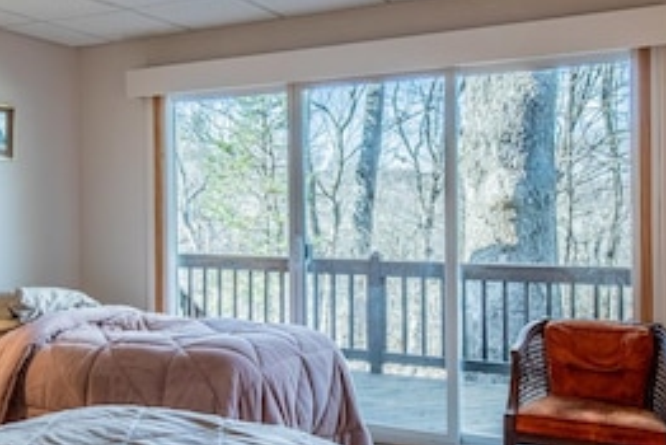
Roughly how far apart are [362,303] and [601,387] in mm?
1407

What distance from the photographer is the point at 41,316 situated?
12.0 ft

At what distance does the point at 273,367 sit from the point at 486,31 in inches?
79.5

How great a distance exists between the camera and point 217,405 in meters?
2.91

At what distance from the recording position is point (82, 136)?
490 centimetres

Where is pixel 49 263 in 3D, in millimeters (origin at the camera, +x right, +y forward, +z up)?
(-1873, 4646, -266)

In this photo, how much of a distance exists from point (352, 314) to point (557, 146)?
58.6 inches

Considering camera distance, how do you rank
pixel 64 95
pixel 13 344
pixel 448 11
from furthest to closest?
pixel 64 95
pixel 448 11
pixel 13 344

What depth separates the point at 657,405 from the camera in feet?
10.6

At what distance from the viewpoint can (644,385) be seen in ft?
11.1

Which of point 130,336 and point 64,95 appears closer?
point 130,336

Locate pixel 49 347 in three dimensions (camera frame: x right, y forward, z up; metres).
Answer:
(-1.33, 3.30, -0.58)

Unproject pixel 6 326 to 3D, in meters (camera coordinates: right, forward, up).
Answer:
(-1.71, 3.68, -0.54)

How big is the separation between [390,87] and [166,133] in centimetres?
151

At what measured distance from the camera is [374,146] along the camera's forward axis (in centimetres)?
424

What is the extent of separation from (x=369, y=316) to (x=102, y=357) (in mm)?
1685

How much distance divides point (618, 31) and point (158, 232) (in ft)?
9.53

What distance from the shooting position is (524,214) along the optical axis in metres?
3.95

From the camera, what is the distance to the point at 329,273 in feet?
14.4

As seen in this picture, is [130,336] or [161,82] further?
[161,82]

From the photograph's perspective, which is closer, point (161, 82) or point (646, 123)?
point (646, 123)

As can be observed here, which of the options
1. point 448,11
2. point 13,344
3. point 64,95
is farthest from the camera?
point 64,95

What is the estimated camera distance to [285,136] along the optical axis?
443cm
